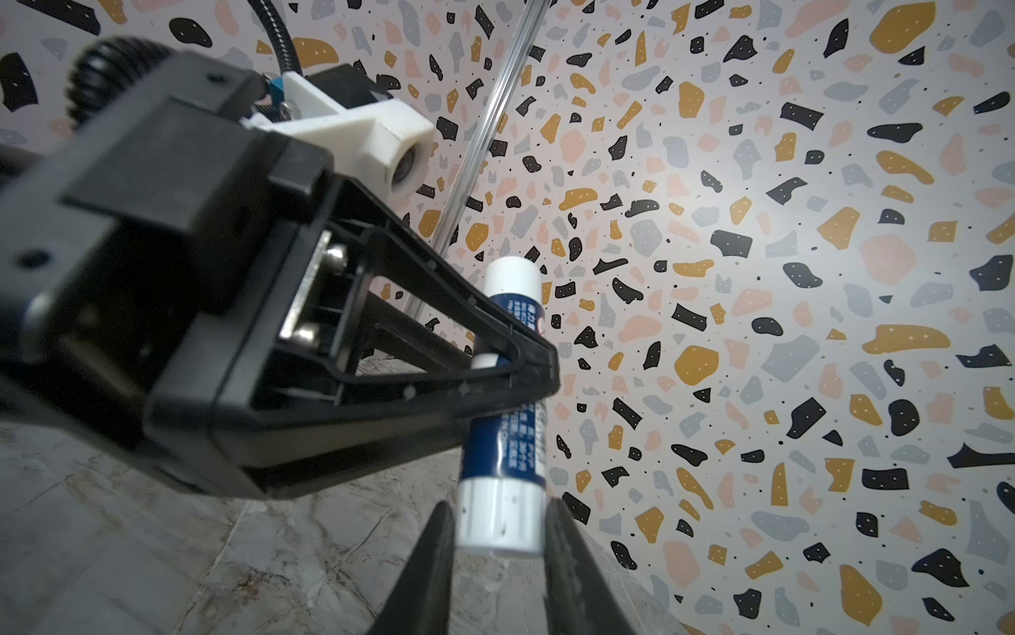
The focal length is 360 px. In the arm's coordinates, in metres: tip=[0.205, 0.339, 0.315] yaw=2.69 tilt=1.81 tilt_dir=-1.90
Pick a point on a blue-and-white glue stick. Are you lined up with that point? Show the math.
Blue-and-white glue stick: pixel (502, 488)
Spot straight below the gripper: (495, 518)
Gap right in the image: about -0.002 m
Gap up in the image: about -0.001 m
Image right, in the arm's axes = (cos(yaw), sin(yaw)) = (cos(2.69), sin(2.69)) = (-0.900, 0.436)
Image up, in the arm's axes = (-sin(yaw), cos(yaw)) = (-0.436, -0.900)
Move = gap right * image right + gap up * image up = -0.002 * (-0.900, 0.436) + (-0.001) * (-0.436, -0.900) = (0.002, 0.000) m
Target = tip + move = (0.205, 0.339) + (0.002, 0.000) = (0.207, 0.339) m
Distance to move = sqrt(0.002^2 + 0.000^2) = 0.002 m
Lined up (within 0.02 m)? 0.002 < 0.02, so yes
